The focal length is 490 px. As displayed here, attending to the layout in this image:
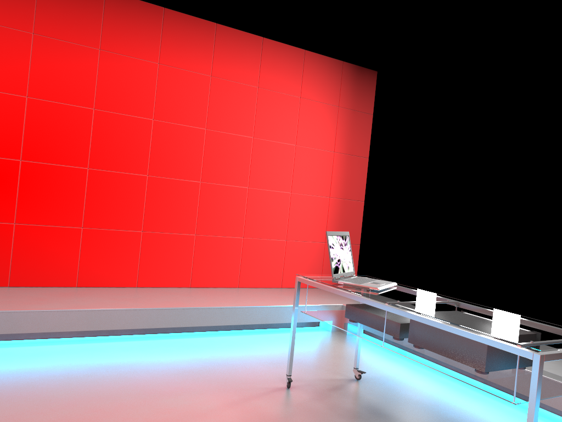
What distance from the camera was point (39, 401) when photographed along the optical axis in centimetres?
242

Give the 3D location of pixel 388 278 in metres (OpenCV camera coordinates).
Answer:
(1.14, 0.72, 5.14)

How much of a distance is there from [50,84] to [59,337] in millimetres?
1976

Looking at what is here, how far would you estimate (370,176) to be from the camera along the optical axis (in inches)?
218

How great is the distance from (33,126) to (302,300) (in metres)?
2.71

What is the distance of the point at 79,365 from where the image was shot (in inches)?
117

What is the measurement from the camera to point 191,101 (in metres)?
4.49

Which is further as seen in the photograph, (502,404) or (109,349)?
(109,349)

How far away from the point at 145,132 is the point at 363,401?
2861 mm

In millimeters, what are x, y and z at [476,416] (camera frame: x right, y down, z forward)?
(1123, 1180, 2801)

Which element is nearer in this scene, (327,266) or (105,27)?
(105,27)

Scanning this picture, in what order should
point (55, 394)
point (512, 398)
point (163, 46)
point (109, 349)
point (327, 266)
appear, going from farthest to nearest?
1. point (327, 266)
2. point (163, 46)
3. point (109, 349)
4. point (55, 394)
5. point (512, 398)

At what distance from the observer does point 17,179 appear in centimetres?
382

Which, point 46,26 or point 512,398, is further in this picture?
point 46,26

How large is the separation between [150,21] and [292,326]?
9.71 feet

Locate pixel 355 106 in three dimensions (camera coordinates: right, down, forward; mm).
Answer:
(839, -1165, 5451)

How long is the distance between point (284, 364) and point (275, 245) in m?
1.79

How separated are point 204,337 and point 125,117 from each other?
1.99 metres

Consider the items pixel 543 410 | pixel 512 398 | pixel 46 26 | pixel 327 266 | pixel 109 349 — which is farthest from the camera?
pixel 327 266

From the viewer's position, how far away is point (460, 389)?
324cm

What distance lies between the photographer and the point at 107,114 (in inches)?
163

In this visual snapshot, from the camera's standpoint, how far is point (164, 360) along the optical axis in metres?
3.22

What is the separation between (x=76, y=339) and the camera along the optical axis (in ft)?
11.4
